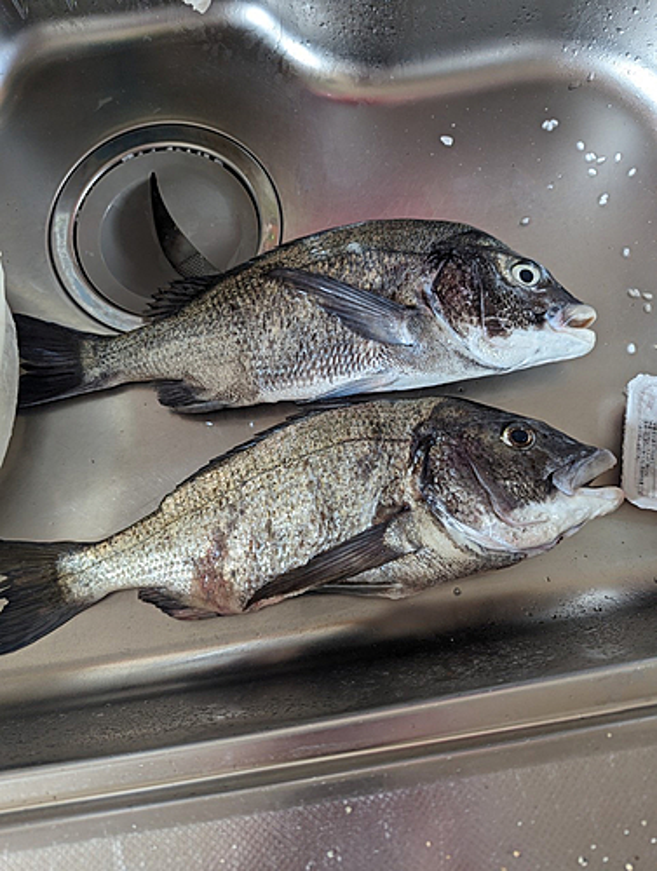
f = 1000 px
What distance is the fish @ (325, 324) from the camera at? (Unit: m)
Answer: ~0.68 m
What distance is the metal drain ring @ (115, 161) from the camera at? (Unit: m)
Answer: ~0.80 m
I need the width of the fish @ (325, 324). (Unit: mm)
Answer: ~113 mm
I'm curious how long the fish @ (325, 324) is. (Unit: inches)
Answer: ~16 in
